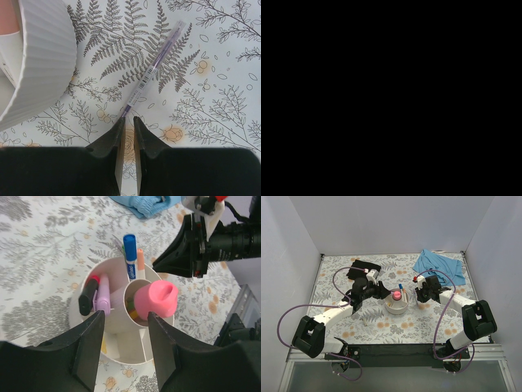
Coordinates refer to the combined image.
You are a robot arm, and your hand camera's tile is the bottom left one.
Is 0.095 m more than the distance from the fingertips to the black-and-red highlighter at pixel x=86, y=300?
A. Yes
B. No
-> A. Yes
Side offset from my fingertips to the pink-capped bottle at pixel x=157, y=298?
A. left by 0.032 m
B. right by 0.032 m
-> B. right by 0.032 m
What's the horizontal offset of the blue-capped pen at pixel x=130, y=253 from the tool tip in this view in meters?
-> right by 0.005 m
